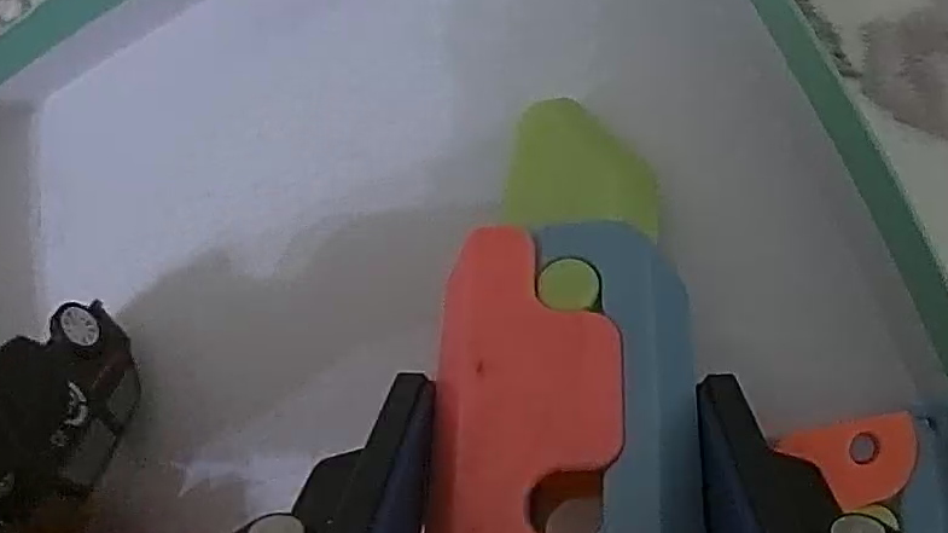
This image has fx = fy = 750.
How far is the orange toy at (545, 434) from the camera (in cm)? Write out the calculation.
True span ≈ 2.8 cm
Edges: (434, 433), (623, 435)
Span in pixels = sqrt((623 - 434)^2 + (435 - 433)^2) = 189 px
Distance from the camera = focal length * true span / span in pixels = 750 * 2.8 / 189 = 11.1 cm
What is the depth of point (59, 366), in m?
0.120
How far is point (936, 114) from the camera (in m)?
0.154
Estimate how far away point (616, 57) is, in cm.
16.8
